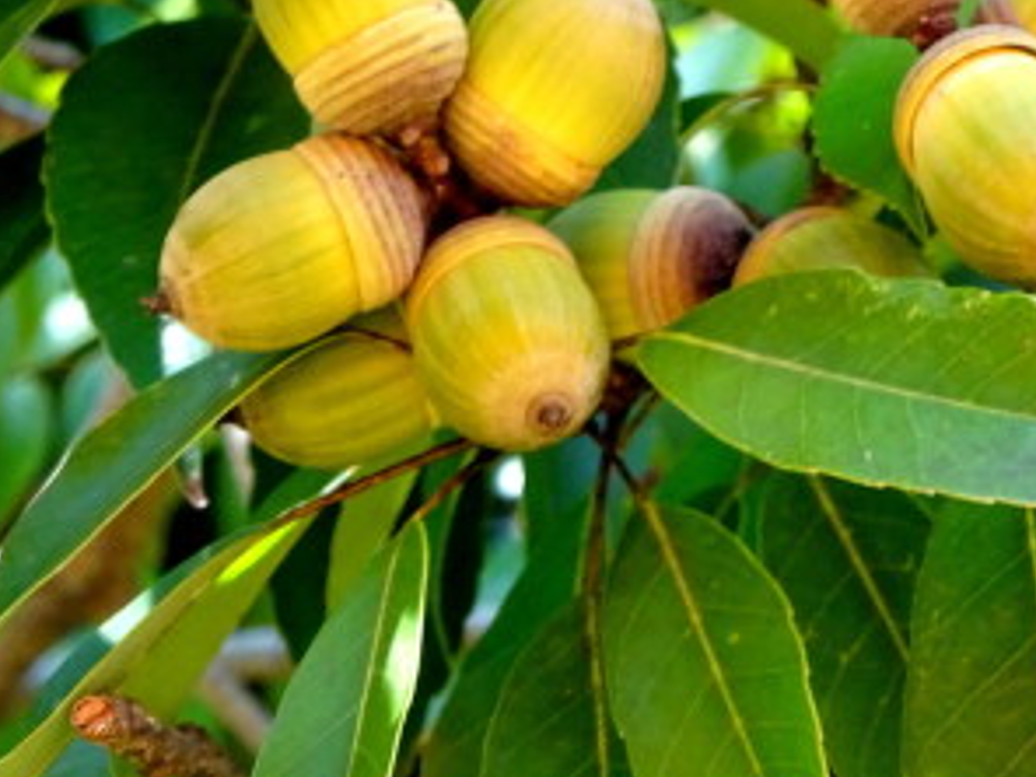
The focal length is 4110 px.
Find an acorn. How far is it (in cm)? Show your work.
Location: (292, 243)
Edge pixels: (155, 302), (414, 190)
Apparent size = √((414 - 155)² + (302 - 190)²) = 282 px
Real size ≈ 2.3 cm
Distance = focal length × real size / apparent size = 4110 × 2.3 / 282 = 33.5 cm
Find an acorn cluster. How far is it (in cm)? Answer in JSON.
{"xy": [589, 85], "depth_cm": 34.0}
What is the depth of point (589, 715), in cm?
34.9
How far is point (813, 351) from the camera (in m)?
0.321
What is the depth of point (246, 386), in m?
0.335
